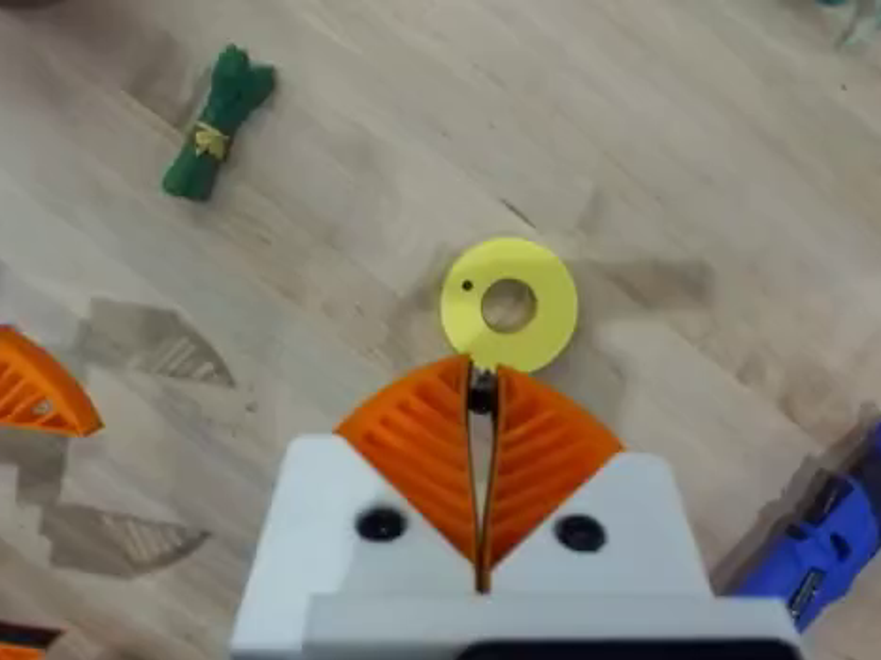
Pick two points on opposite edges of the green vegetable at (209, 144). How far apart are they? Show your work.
Real span ≈ 9.4 cm
Edges: (183, 197), (252, 60)
Span in pixels = √((252 − 183)² + (197 − 60)²) = 153 px
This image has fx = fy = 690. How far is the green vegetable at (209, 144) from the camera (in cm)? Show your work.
Distance from the camera = focal length × real span / span in pixels = 690 × 9.4 / 153 = 42.4 cm
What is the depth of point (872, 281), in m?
0.463
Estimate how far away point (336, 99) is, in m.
0.449
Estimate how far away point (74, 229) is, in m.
0.451
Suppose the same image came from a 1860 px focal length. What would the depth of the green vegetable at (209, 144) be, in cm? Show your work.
Distance from the camera = focal length × real span / span in pixels = 1860 × 9.4 / 153 = 114.3 cm
